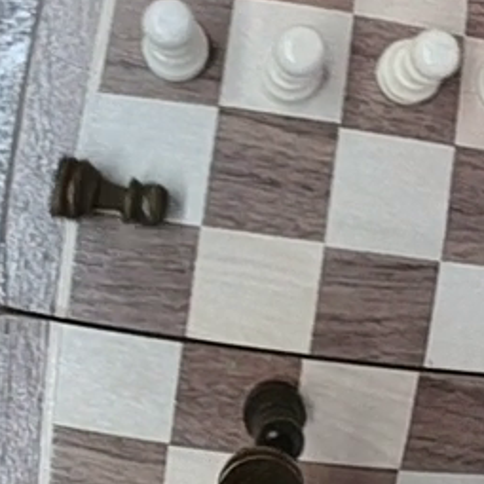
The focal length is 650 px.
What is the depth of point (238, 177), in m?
0.160
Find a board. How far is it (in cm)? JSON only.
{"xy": [437, 245], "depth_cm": 16.1}
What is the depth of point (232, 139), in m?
0.160
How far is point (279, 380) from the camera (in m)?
0.160
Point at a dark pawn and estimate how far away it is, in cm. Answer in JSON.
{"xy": [84, 190], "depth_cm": 14.9}
